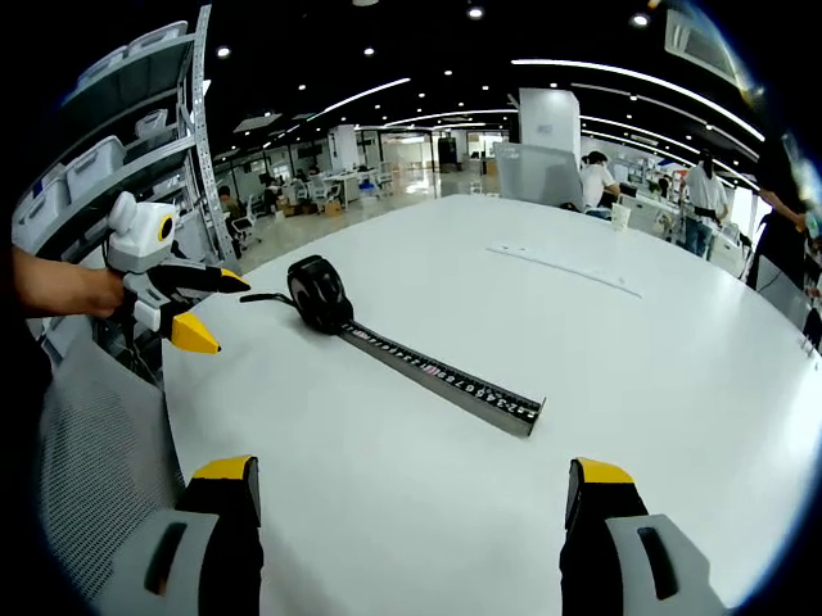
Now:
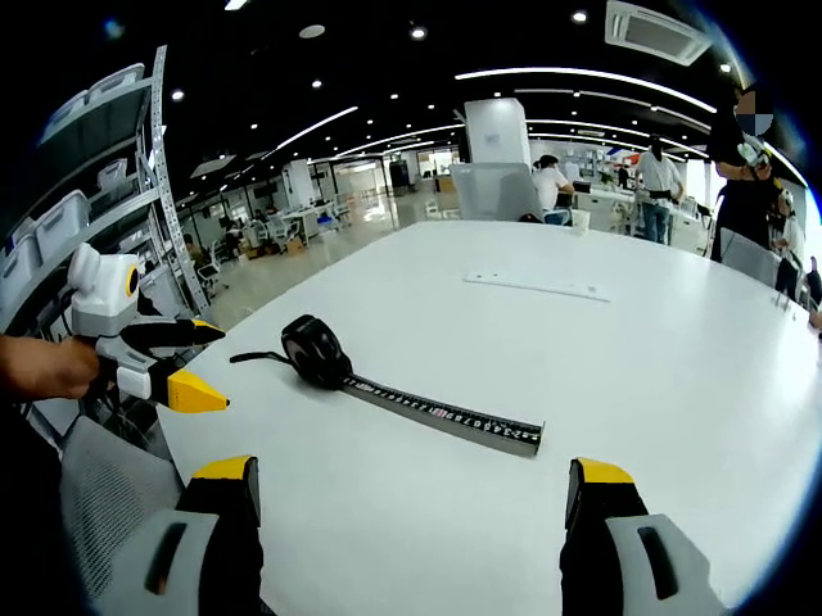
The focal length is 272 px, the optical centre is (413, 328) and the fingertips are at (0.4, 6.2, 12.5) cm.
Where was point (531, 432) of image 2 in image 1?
[529, 408]
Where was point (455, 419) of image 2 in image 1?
[447, 379]
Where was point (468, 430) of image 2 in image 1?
[460, 395]
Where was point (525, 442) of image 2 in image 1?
[520, 418]
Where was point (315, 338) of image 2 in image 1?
[317, 277]
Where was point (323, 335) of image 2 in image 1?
[325, 274]
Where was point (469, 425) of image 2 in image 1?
[461, 388]
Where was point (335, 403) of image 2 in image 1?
[331, 349]
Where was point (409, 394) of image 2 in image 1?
[403, 346]
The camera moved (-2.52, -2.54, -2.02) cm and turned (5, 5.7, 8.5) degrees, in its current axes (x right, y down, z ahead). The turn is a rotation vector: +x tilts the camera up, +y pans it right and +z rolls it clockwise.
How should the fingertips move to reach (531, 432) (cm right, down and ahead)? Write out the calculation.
Same point in image 1: (529, 408)
Lens distortion: too large to triangulate
Estimated depth: about 21.1 cm
Right of the camera: about 10.4 cm
Down from the camera: about 9.1 cm
Offset = (right, down, depth) - fingertips = (10.4, 9.1, 21.1) - (0.4, 6.2, 12.5) = (10.0, 2.9, 8.6) cm
Between the fingers? no
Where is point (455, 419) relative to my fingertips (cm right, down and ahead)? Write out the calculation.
Same point in image 1: (447, 379)
Lens distortion: small
Without the rotation = (447, 379) rotated by (-5, -5.7, -8.5) degrees = (429, 400)
Disparity in x = 429 - 455 = -26 px
Pixels from centre = 429 - 413 = 16 px
Depth = (focal length * move right - pixels from centre * move ahead) / disparity = (272 * (-2.52) - 16 * (-2.02)) / (-26) = (-685.44 - (-32.32)) / (-26) = -653.12 / (-26) = 25.1 cm
Right of the camera: about 4.0 cm
Down from the camera: about 8.8 cm
Offset = (right, down, depth) - fingertips = (4.0, 8.8, 25.1) - (0.4, 6.2, 12.5) = (3.6, 2.6, 12.6) cm
Between the fingers? no
